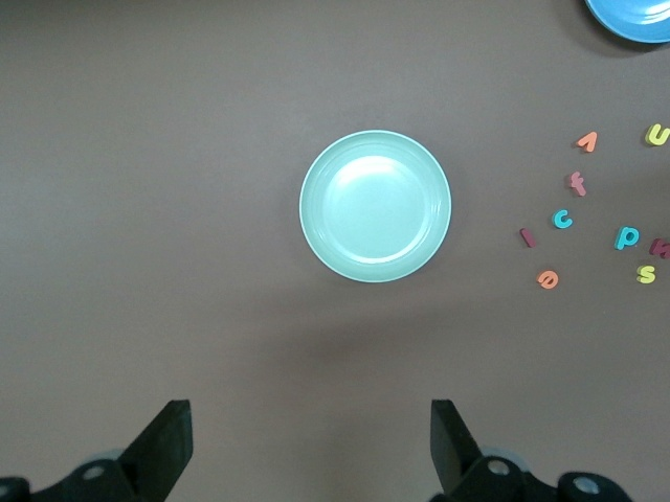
The actual distance between pixel 533,324 and pixel 449,335 is close to 0.12 meters.
The range from the camera to pixel 479,75 is 0.52 meters.
Relative to the camera, pixel 449,335 sits at a depth of 0.58 meters.
The z-distance from the camera to pixel 7,294 is 0.58 meters.
Looking through the camera, pixel 516,370 is about 0.58 meters away.
